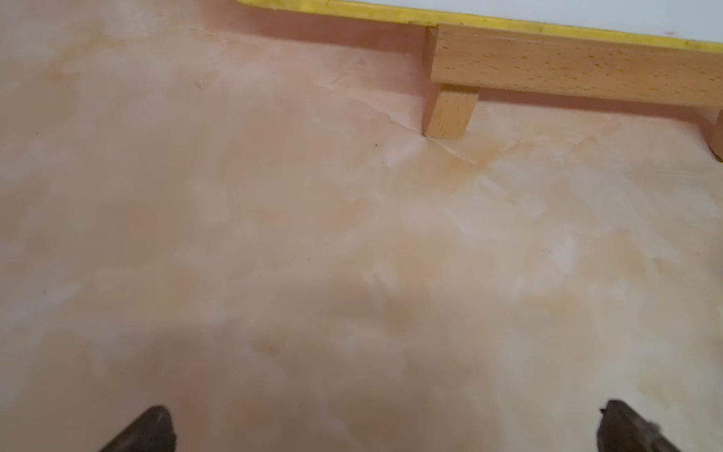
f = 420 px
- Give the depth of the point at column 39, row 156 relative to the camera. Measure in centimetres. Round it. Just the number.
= 18
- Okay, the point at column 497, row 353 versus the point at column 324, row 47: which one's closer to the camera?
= point at column 497, row 353
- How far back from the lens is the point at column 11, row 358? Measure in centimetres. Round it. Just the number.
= 14
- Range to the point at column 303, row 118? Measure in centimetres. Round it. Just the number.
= 20
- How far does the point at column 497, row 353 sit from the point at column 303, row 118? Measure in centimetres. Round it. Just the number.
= 13
